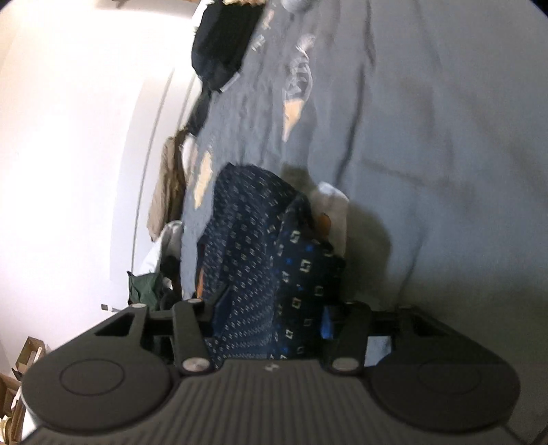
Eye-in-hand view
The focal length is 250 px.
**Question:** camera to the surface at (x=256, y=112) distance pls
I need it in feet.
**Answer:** 1.2 ft

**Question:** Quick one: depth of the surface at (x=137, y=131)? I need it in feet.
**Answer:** 4.8 ft

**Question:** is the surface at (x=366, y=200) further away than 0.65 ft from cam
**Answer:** Nope

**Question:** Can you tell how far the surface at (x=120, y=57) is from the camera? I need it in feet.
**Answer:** 4.2 ft

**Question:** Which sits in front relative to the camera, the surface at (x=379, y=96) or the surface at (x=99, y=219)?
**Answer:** The surface at (x=379, y=96)

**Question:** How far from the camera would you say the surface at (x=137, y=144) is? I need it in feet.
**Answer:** 4.9 ft

